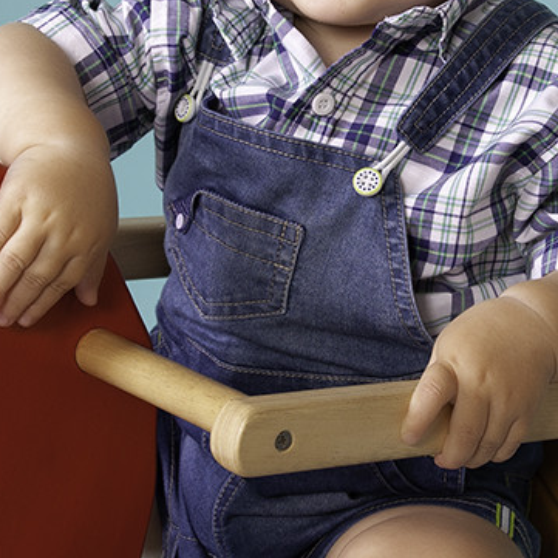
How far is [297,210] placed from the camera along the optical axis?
1.06 metres

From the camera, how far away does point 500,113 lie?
1.07 metres

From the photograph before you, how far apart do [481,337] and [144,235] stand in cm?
33

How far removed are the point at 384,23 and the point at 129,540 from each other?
1.05ft

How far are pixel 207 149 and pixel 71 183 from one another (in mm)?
163

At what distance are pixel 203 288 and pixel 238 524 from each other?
136 mm

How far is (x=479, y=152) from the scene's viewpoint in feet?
3.47

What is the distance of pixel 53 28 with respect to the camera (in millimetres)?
1151

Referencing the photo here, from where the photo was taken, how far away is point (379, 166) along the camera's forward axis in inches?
41.3

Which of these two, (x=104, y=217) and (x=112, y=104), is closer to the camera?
(x=104, y=217)

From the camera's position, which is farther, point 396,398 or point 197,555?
point 197,555

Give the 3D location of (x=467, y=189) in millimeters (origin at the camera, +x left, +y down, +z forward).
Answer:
(-102, -49, 1037)

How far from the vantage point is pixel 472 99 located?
42.3 inches

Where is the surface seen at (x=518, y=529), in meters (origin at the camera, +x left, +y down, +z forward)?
(-0.13, 0.14, 1.06)

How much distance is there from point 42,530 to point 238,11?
35 cm

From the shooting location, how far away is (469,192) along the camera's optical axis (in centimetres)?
104

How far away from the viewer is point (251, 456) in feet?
2.78

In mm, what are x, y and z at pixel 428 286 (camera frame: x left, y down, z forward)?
(-84, 4, 1069)

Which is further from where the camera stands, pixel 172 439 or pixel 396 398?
pixel 172 439

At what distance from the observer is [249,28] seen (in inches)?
44.7

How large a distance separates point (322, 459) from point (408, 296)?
0.19 m
